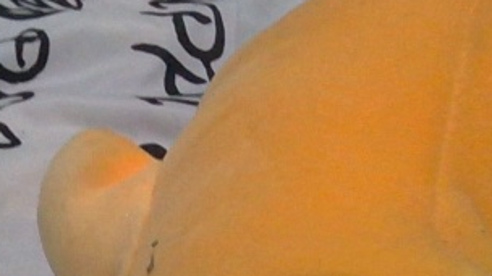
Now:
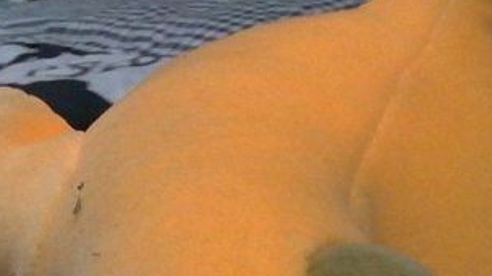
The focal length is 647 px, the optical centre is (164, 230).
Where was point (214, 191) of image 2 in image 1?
moved
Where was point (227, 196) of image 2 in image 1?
moved
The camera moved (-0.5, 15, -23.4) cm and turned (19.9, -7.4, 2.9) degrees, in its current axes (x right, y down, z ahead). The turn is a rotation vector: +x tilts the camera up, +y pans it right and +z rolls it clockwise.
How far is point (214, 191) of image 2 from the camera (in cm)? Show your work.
In image 1: it moved, so can't triangulate
Depth: about 8.2 cm
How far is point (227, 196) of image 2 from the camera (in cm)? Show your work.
In image 1: it moved, so can't triangulate
Depth: about 8.1 cm
